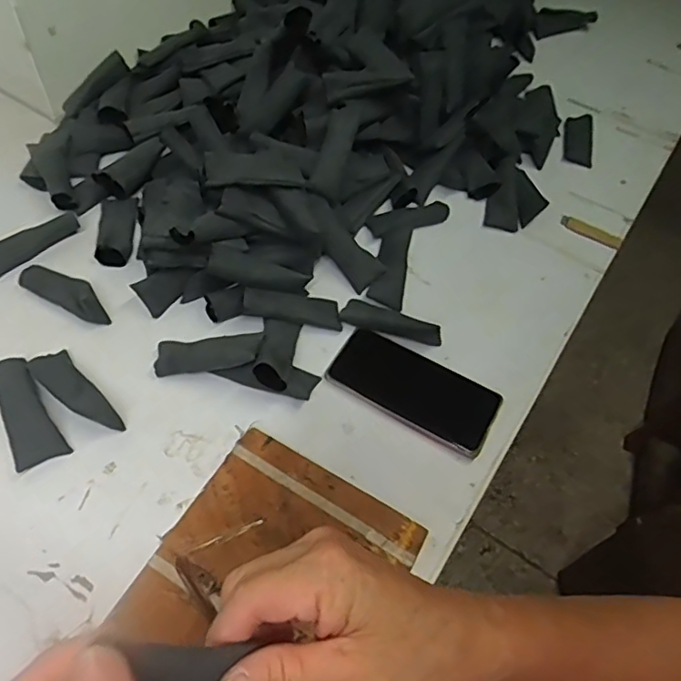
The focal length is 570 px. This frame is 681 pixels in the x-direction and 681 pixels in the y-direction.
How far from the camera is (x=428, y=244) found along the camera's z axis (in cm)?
65.1

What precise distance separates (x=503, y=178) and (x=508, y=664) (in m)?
0.614

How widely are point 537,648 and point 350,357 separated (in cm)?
33.5

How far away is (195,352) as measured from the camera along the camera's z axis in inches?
20.64

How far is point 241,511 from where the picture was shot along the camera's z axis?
46.3 cm

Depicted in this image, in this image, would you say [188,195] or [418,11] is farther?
[418,11]

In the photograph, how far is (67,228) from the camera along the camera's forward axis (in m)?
0.631

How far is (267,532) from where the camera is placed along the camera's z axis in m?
0.453

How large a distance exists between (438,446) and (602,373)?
3.633ft

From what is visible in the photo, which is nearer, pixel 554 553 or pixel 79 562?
pixel 79 562

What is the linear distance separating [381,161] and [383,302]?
0.627ft

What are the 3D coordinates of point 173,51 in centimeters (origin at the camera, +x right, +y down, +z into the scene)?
(-23.0, -39.7, 76.7)

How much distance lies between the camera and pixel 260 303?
1.866ft

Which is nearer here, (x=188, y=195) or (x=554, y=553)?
(x=188, y=195)

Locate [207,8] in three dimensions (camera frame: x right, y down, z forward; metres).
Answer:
(-0.209, -0.519, 0.874)

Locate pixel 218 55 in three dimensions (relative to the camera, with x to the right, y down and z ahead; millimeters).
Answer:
(-160, -373, 733)

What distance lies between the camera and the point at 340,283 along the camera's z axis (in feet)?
2.089

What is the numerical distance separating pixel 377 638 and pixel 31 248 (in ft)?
1.860

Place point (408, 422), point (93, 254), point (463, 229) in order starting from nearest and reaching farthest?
point (408, 422) < point (93, 254) < point (463, 229)

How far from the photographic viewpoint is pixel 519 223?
0.699 m

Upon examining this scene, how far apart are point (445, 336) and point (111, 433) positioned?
0.346m

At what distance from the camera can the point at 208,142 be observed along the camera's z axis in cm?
63.5

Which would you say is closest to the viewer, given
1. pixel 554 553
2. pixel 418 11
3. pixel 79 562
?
pixel 79 562
